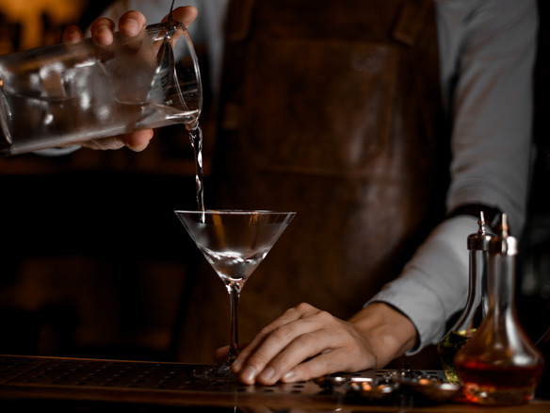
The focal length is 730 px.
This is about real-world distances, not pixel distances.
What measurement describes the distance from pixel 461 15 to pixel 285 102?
44cm

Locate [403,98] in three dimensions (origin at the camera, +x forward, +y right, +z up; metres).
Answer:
(1.66, 0.29, 0.24)

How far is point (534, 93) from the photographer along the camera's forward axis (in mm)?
2105

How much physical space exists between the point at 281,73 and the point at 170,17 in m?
0.68

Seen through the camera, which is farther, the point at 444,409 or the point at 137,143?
the point at 137,143

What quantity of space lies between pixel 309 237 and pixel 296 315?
656mm

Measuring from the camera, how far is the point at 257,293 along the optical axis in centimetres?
166

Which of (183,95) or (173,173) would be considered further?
(173,173)

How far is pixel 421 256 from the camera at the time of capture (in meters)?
1.40

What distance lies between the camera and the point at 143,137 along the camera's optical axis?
1.18 metres

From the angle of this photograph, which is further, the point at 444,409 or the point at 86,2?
the point at 86,2

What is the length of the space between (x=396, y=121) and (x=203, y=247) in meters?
0.79

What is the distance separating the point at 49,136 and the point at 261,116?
77cm

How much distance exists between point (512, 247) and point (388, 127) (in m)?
0.92

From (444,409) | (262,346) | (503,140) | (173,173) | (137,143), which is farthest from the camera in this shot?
(173,173)

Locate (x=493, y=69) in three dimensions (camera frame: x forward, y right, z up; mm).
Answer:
(1604, 475, 299)

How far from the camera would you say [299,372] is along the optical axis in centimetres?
89

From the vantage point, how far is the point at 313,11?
1.67m

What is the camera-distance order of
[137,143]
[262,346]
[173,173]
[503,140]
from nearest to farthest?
[262,346] < [137,143] < [503,140] < [173,173]

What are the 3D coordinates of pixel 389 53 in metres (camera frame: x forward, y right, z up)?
(1.64, 0.26, 0.34)

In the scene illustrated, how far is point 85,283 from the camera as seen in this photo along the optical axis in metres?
2.68

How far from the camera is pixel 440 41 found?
5.56ft

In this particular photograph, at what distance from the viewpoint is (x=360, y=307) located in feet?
5.43
